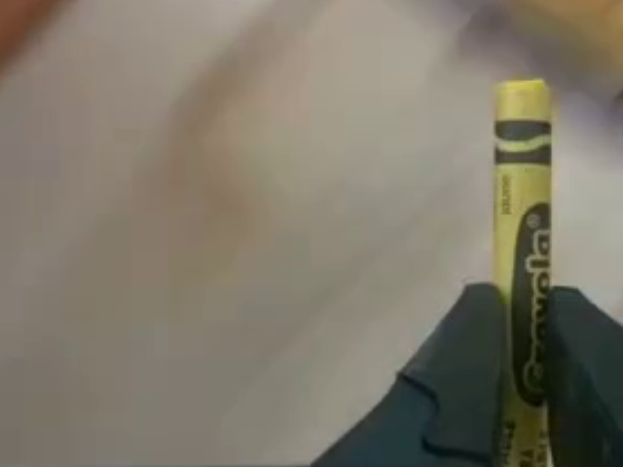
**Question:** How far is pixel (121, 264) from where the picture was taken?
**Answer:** around 18.4 centimetres

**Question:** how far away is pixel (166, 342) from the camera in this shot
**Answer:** around 17.8 centimetres

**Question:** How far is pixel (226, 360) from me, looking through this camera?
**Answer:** around 17.4 centimetres

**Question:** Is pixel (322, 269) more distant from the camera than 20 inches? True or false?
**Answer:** false

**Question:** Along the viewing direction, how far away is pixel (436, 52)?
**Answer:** around 17.7 centimetres

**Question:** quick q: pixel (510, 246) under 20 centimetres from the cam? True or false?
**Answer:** true

